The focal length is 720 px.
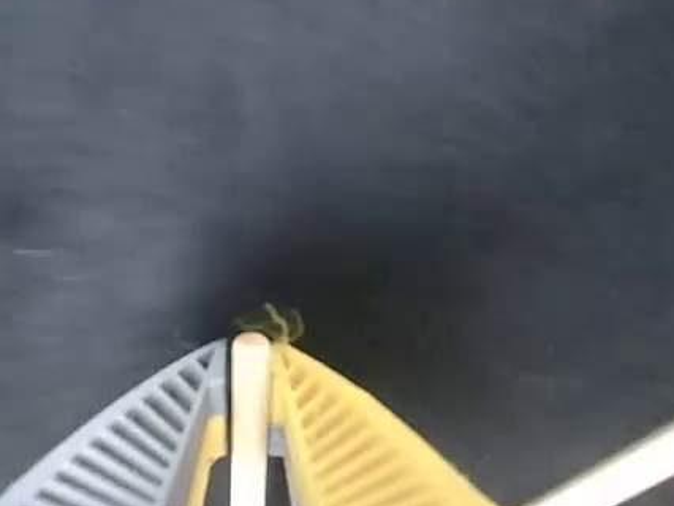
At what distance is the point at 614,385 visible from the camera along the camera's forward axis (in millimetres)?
134

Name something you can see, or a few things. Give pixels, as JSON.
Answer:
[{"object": "chopstick", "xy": [247, 500]}]

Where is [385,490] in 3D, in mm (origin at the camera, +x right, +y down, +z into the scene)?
(6, 31, 94)

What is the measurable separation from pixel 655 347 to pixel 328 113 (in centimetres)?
7.2

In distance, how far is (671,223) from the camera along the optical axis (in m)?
0.119

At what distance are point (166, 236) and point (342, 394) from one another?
0.123 ft

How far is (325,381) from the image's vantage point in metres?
0.116

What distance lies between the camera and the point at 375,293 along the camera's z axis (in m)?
0.122

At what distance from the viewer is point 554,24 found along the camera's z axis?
0.335 feet

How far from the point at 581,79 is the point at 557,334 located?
4.5 cm

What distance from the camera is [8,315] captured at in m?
0.119

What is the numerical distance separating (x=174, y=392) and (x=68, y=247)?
0.096 feet

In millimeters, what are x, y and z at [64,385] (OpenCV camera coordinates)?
(-49, 24, 127)

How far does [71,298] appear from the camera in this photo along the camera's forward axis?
0.118 meters

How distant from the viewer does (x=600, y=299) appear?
125 mm
